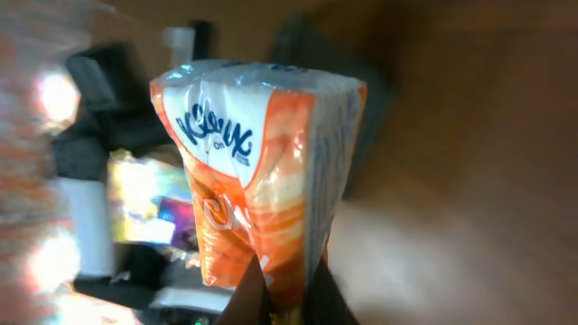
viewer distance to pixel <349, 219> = 70 cm.
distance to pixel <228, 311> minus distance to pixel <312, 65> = -54 cm.
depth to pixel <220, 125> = 7 cm.
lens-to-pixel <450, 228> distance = 44 cm.
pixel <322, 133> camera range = 7 cm.
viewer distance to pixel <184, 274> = 50 cm.
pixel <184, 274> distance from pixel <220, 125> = 50 cm.
